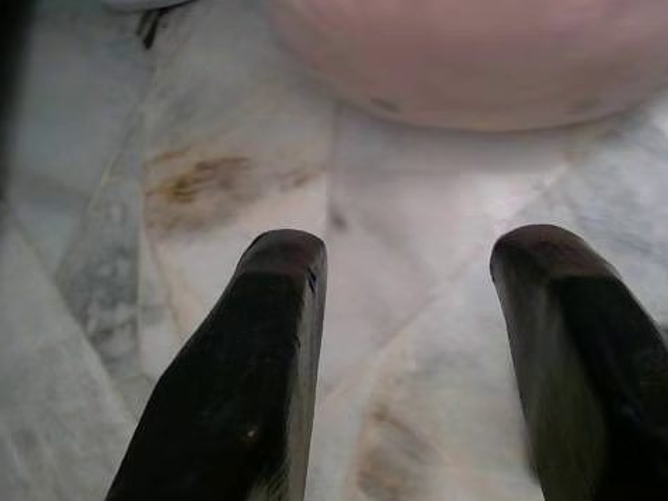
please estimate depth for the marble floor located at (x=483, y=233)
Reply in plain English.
In camera coordinates, the marble floor located at (x=483, y=233) has a depth of 627mm.

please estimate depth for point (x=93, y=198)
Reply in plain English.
In camera coordinates, point (x=93, y=198) has a depth of 791mm.

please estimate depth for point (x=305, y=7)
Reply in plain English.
In camera coordinates, point (x=305, y=7) has a depth of 402mm.

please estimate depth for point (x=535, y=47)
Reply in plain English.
In camera coordinates, point (x=535, y=47) has a depth of 386mm.

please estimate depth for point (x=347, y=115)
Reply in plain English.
In camera coordinates, point (x=347, y=115) has a depth of 676mm.

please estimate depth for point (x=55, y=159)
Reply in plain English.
In camera coordinates, point (x=55, y=159) has a depth of 820mm.

